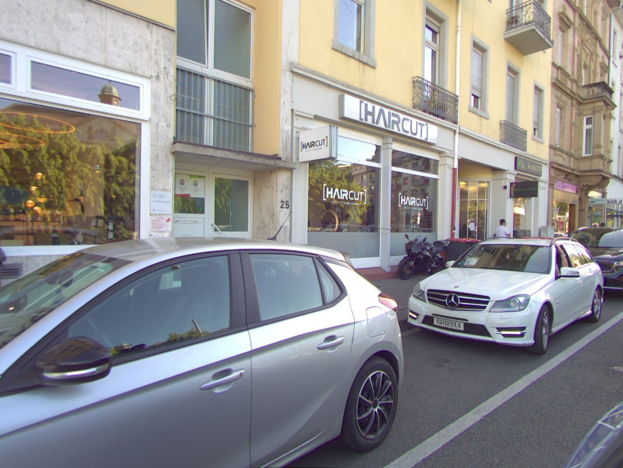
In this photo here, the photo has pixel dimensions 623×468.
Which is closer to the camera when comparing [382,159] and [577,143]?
[382,159]

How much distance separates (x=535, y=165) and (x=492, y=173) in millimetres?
2899

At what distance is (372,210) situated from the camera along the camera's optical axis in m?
10.3

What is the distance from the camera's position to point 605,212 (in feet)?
84.9

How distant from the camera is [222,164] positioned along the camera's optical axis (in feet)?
25.0

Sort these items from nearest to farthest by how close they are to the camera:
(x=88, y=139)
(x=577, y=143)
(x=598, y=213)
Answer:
(x=88, y=139) → (x=577, y=143) → (x=598, y=213)

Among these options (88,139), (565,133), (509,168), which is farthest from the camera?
(565,133)

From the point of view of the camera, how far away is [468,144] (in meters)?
13.0

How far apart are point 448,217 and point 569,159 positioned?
1256 centimetres

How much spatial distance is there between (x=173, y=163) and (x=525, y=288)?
534cm

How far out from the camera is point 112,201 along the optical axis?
7.66 meters

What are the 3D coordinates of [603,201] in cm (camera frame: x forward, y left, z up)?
(2497, -1836, 198)

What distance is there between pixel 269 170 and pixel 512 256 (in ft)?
15.4

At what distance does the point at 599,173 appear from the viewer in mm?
21092

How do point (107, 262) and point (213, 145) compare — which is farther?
point (213, 145)

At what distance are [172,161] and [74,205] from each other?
5.00 m

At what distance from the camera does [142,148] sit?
5.91m

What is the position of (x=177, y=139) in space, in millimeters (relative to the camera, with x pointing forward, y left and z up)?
(6716, 2362, 1595)

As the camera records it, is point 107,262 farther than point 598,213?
No

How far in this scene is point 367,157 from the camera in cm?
989

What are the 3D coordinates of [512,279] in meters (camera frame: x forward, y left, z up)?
(5.20, -2.64, -0.58)

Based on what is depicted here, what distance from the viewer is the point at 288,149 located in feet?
25.5

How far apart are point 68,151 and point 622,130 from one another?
34667mm
